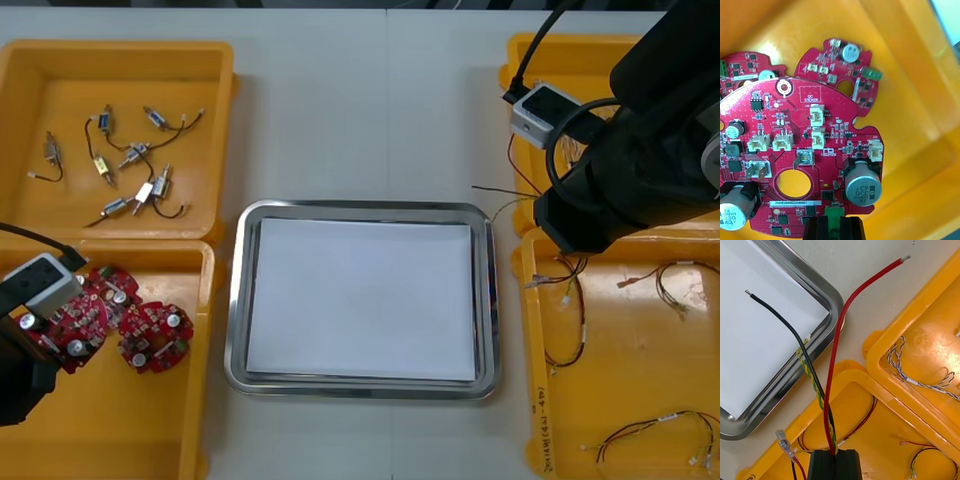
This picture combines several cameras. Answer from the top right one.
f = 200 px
Estimate depth: pixel [775, 21].
Answer:
about 0.193 m
Estimate the real-world distance between pixel [903, 120] and pixel [877, 239].
Answer:
about 0.151 m
From pixel [886, 162], how far is pixel [857, 67]?
Answer:
about 0.122 m
Range to pixel [886, 162]?
Answer:
about 0.247 m
Say whether pixel [857, 67] is located less than 0.14 m from the camera that shot this. Reply YES or NO.
Answer:
NO
Pixel [903, 120] is less than 0.4 m from camera, true? Reply YES or NO.
Answer:
YES
distance camera pixel [832, 21]
Answer:
about 0.198 m
Tell me the distance between the camera and pixel [877, 239].
Answer:
about 0.237 m
